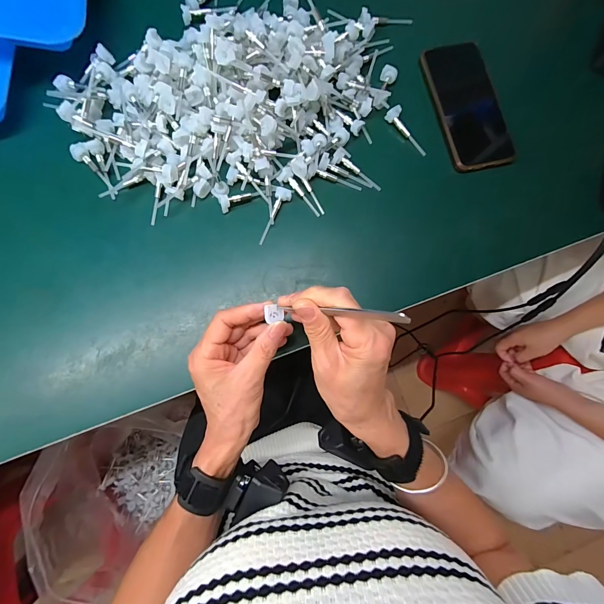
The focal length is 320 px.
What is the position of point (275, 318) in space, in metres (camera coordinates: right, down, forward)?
(-0.023, 0.014, 0.277)

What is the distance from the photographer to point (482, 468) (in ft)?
1.836

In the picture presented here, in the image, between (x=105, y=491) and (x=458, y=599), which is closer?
(x=458, y=599)

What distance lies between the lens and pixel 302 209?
1.171 feet

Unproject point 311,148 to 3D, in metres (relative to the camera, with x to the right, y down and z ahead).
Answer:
(0.010, -0.172, 0.354)

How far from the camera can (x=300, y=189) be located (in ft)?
1.171

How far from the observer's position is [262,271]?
34.6 centimetres

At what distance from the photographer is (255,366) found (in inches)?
10.38

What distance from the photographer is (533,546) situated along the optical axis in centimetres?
109.5

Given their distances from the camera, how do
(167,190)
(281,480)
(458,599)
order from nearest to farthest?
1. (458,599)
2. (281,480)
3. (167,190)

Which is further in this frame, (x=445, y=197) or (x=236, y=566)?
(x=445, y=197)

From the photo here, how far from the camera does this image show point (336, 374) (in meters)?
0.235

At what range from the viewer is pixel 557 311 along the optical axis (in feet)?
1.872

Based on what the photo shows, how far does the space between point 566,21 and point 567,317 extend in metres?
0.439

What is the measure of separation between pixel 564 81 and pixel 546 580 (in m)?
0.564

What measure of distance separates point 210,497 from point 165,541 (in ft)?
0.183

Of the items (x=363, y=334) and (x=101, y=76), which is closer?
(x=363, y=334)

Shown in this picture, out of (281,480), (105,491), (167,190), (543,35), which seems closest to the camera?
(281,480)

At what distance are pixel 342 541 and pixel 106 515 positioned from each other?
0.670 metres

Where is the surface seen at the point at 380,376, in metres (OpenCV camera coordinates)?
(0.058, 0.055, 0.234)

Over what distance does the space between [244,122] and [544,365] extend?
2.303 feet

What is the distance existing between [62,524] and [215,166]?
0.663m

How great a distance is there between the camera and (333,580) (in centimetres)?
20.7
